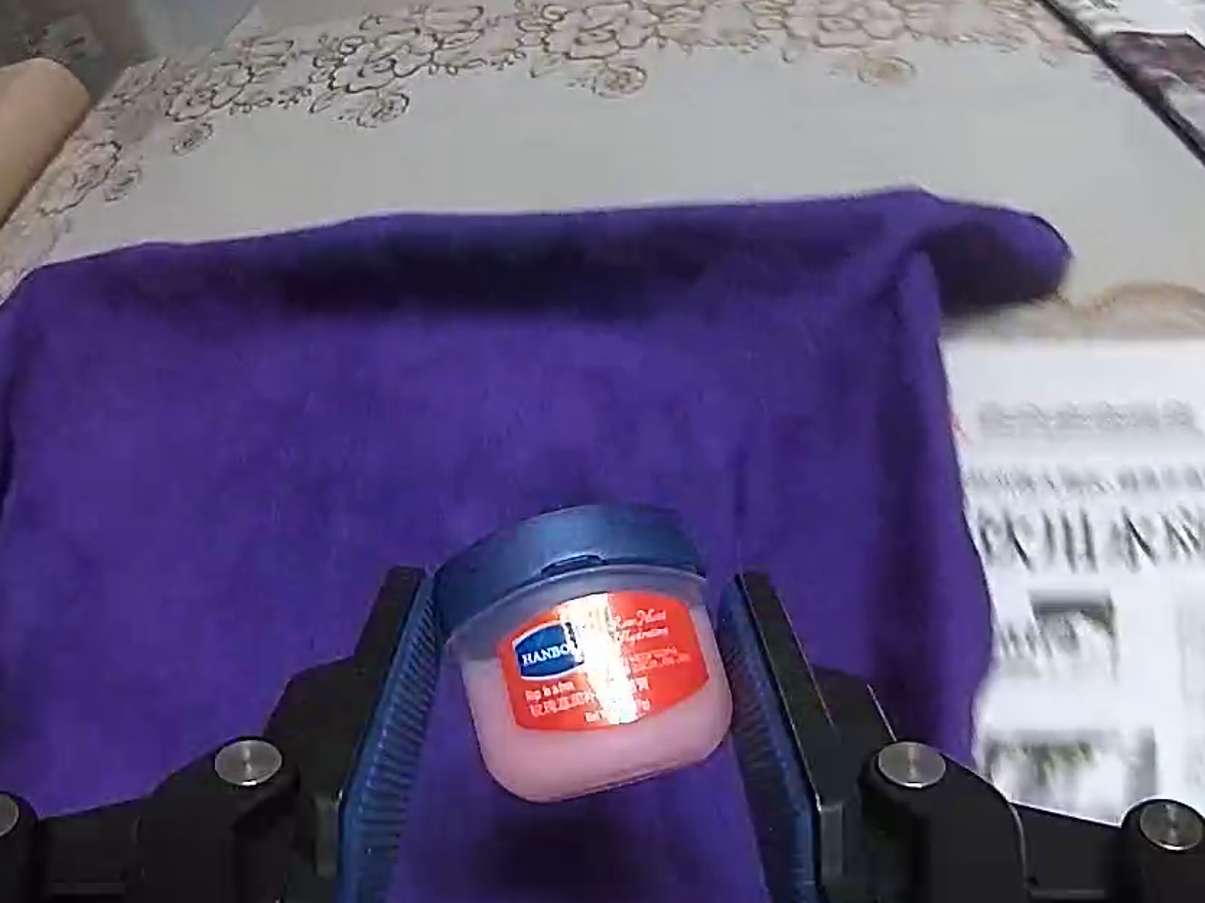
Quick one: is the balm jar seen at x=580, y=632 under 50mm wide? Yes.
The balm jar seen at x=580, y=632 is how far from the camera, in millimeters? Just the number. 106
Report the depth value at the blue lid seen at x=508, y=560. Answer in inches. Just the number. 4.4
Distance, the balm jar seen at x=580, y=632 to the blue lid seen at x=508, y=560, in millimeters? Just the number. 13
